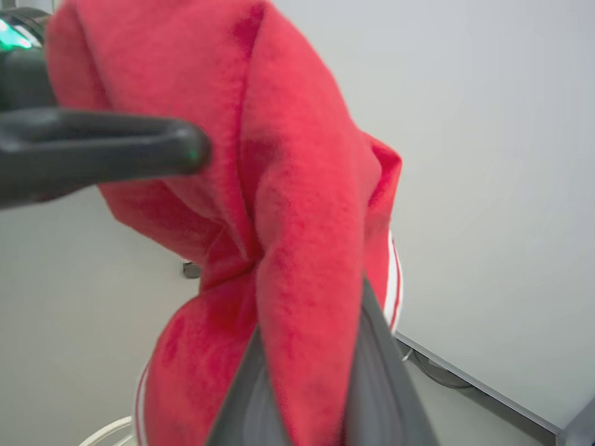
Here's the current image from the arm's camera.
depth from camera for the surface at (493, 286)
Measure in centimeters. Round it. 56 centimeters
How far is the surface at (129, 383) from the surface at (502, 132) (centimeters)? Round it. 82 centimeters
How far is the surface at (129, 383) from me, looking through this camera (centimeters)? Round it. 60 centimeters
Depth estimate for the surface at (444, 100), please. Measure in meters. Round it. 0.51 meters
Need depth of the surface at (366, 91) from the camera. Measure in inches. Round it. 23 inches
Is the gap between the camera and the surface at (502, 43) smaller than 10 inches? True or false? false
